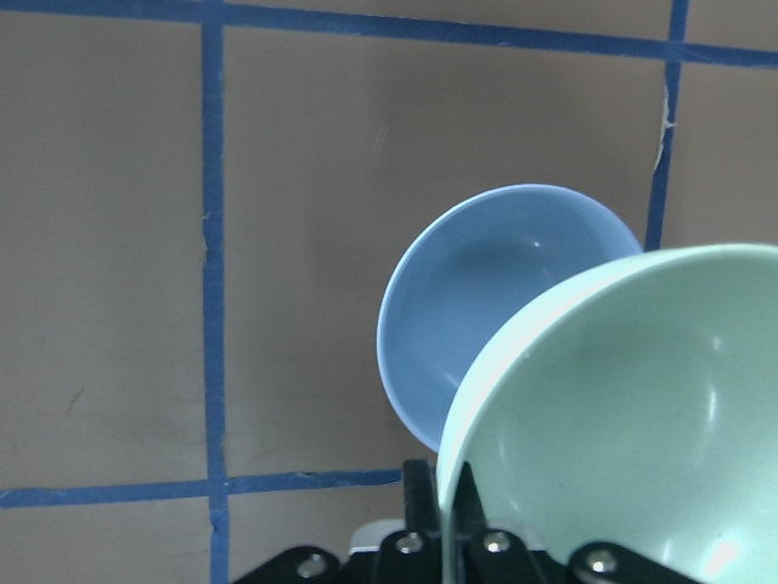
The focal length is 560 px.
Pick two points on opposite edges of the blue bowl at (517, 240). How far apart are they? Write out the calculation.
Physical size ~ 12.3 cm
Edges: (384, 384), (581, 194)
Size in pixels = sqrt((581 - 384)**2 + (384 - 194)**2) = 274 px
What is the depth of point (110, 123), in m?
0.27
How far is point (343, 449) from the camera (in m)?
0.32
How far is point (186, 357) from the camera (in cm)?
29.4
